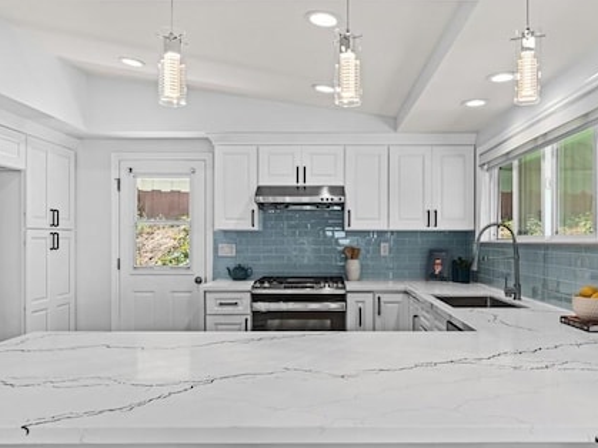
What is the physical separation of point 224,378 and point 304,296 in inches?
116

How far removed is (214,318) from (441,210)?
2.15m

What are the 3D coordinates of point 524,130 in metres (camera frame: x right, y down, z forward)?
(1.44, -0.60, 3.49)

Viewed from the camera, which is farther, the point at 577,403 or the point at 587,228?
the point at 587,228

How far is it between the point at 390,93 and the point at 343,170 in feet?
3.06

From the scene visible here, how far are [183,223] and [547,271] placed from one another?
10.9 ft

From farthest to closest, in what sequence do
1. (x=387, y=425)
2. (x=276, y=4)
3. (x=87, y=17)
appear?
1. (x=87, y=17)
2. (x=276, y=4)
3. (x=387, y=425)

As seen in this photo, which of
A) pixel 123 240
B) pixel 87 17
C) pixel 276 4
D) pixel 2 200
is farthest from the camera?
pixel 123 240

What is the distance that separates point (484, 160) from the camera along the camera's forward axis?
449 cm

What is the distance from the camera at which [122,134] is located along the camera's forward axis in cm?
506

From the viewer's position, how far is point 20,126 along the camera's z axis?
432 cm

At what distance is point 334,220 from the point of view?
516cm

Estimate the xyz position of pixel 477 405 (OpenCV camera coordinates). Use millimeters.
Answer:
(408, 416, 1230)

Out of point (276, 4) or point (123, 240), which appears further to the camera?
point (123, 240)

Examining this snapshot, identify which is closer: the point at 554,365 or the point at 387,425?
the point at 387,425

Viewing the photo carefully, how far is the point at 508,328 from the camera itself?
2.29 m

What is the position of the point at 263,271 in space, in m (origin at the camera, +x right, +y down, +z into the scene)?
(-0.33, 0.45, 5.18)

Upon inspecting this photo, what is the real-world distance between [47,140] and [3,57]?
1.10m

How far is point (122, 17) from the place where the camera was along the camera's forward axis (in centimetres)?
334

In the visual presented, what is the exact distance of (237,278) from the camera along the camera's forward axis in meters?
5.02

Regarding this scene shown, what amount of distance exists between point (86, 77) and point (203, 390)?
4.31 metres

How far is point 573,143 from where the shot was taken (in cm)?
304

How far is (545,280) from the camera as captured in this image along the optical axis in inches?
127
